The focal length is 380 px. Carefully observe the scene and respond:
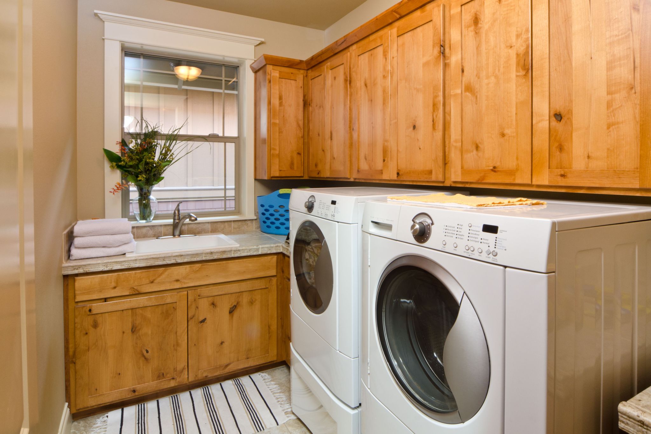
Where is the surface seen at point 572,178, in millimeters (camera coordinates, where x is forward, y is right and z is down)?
(1290, 832, -130)

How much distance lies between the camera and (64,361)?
6.52ft

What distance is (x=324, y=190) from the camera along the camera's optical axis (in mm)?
2016

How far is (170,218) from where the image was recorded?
9.78 feet

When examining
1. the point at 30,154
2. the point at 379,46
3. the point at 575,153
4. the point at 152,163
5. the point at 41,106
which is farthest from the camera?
the point at 152,163

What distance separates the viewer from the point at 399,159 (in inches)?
81.0

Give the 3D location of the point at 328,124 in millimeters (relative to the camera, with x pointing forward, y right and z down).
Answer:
(2699, 21, -654)

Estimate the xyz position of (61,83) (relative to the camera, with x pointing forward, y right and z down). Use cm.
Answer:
(195, -135, -68)

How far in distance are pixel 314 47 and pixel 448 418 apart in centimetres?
312

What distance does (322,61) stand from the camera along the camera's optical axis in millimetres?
2764

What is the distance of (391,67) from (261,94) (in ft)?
4.12

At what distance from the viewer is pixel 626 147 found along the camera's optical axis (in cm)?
114

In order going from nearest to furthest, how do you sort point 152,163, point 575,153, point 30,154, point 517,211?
point 30,154
point 517,211
point 575,153
point 152,163

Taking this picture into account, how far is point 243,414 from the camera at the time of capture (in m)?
2.14

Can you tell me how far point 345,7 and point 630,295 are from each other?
8.89ft

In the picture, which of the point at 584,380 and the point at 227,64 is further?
the point at 227,64

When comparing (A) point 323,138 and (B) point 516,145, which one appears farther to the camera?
(A) point 323,138

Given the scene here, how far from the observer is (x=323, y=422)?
72.5 inches

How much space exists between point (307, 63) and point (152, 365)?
233 cm

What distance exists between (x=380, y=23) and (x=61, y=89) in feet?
5.62

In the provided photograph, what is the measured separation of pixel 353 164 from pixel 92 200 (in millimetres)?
1780

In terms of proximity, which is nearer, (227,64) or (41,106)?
(41,106)

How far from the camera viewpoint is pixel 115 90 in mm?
2613
